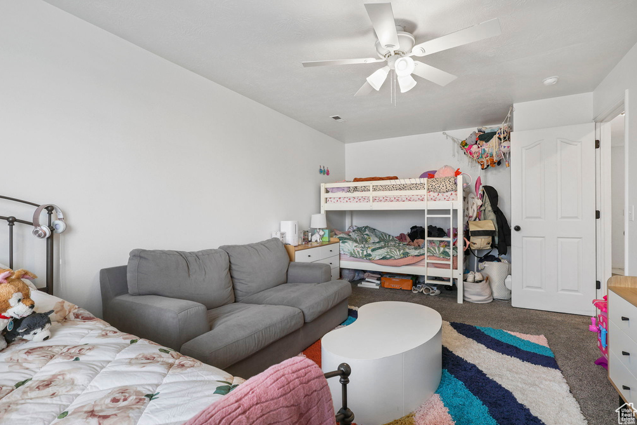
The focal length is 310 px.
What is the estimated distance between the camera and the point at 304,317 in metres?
2.46

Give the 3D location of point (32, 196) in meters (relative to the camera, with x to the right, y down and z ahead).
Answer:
(-1.70, -0.09, 1.86)

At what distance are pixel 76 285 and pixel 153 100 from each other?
1487mm

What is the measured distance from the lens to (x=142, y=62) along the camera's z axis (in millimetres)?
2448

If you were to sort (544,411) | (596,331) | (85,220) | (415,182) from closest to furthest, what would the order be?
(544,411) → (85,220) → (596,331) → (415,182)

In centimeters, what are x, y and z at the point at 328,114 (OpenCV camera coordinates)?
(14, -127, 405)

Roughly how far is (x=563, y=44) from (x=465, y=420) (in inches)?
107

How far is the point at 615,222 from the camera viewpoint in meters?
5.36

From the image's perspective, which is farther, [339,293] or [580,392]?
[339,293]

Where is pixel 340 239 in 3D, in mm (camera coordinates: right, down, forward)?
(329, 402, 4698)

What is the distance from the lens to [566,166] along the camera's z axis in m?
3.37

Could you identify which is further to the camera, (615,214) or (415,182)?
(615,214)

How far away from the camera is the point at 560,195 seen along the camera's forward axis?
3399 millimetres

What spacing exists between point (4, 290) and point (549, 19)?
3.26 metres

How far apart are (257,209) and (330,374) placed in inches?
108

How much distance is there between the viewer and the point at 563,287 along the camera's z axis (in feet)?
11.1

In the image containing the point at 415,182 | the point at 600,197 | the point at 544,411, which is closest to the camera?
the point at 544,411

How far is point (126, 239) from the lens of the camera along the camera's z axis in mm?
2336

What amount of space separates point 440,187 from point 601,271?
181 cm

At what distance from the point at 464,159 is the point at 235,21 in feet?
13.1

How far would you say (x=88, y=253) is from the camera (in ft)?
6.94

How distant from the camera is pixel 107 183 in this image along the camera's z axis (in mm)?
2221
